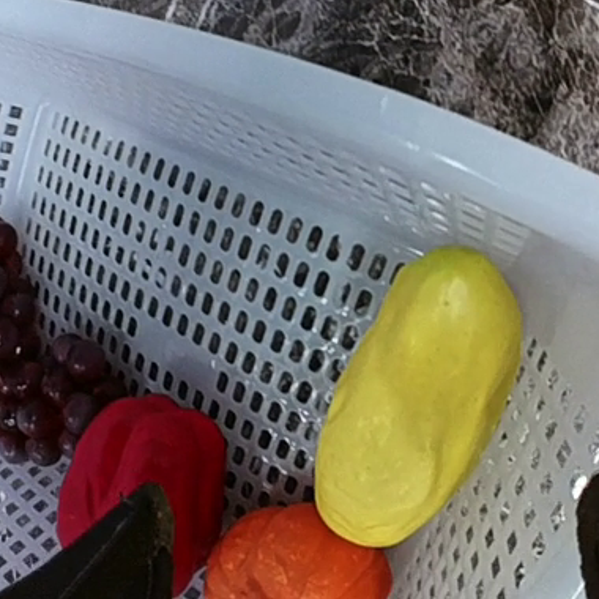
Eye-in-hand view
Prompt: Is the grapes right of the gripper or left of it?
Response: left

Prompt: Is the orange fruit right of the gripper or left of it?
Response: left

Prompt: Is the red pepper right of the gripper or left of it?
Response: left

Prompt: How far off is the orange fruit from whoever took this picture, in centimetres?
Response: 17.6 cm

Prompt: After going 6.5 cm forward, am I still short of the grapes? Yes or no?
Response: yes

